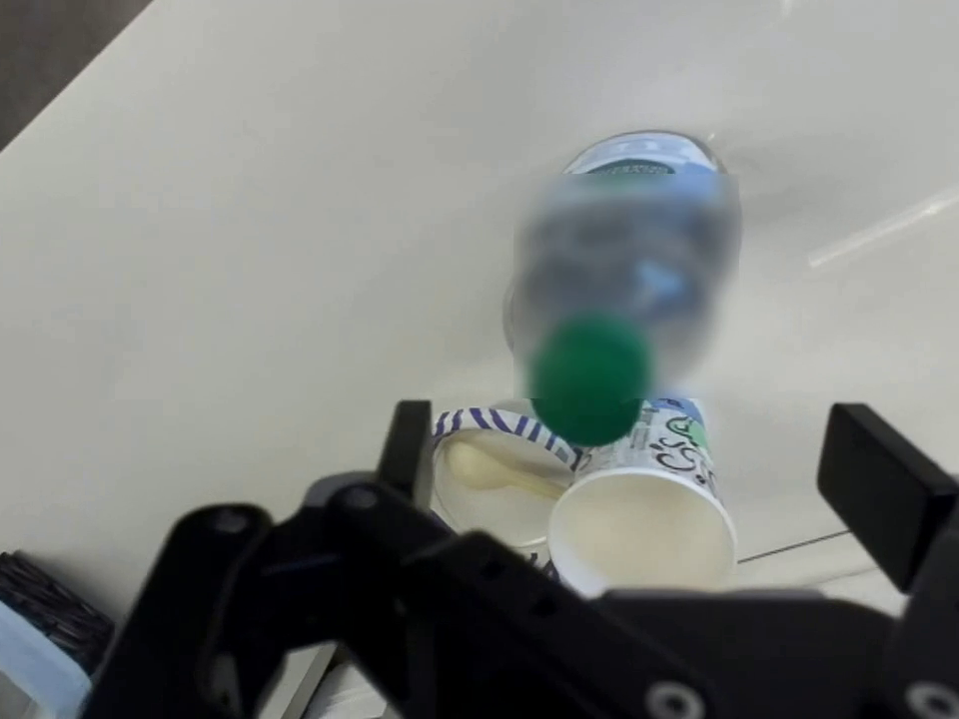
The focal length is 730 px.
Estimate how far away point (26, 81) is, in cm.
145.0
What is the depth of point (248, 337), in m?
0.472
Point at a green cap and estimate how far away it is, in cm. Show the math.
Position in the image: (590, 365)
Opposite edges: (529, 380), (649, 380)
Apparent span = 649 - 529 = 120 px
Real span ≈ 2.9 cm
Depth = focal length × real span / apparent span = 730 × 2.9 / 120 = 17.6 cm
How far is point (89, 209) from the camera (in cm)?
45.4
